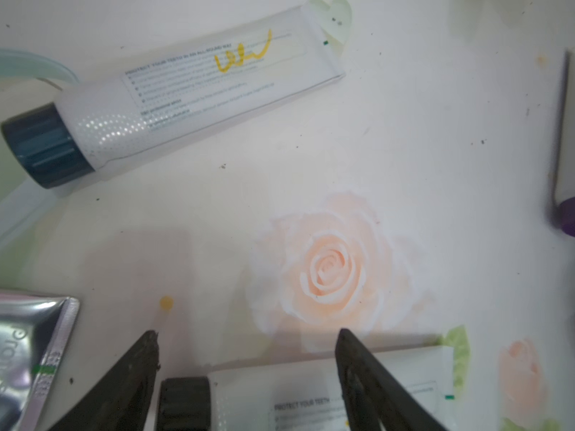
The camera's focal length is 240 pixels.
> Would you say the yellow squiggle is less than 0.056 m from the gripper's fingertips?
No
